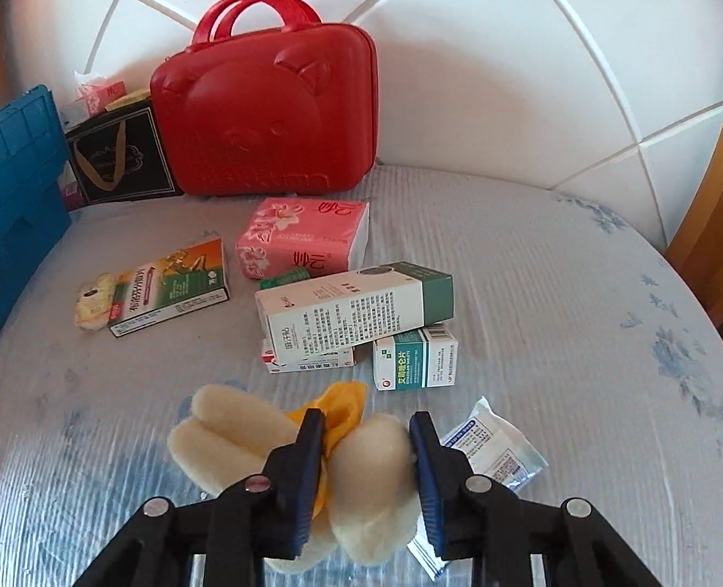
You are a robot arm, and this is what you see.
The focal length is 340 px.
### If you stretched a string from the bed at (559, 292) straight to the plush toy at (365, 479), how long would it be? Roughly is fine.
33 centimeters

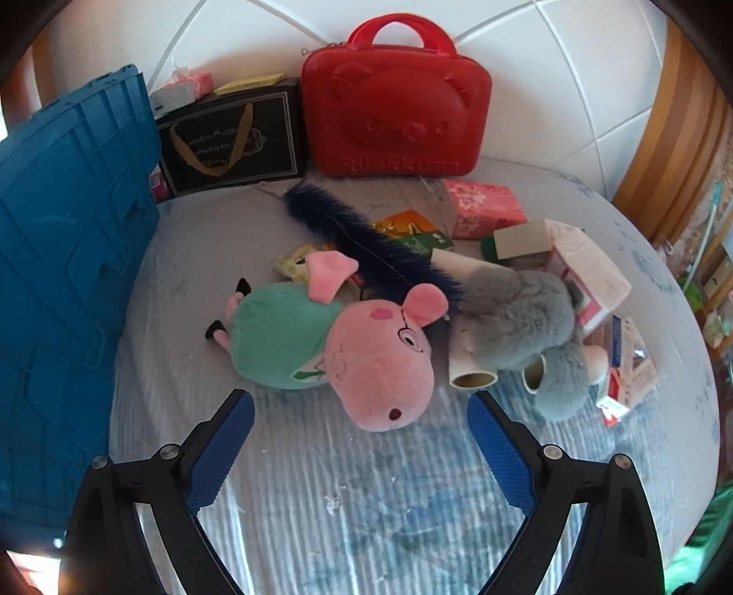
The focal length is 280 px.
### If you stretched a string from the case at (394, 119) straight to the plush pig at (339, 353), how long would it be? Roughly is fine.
35 centimeters

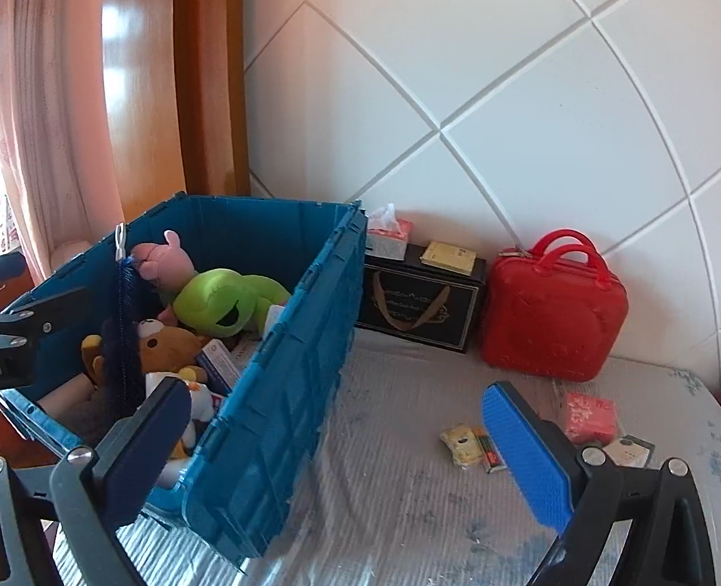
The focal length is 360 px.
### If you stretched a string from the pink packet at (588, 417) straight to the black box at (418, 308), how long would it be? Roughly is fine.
42 centimeters

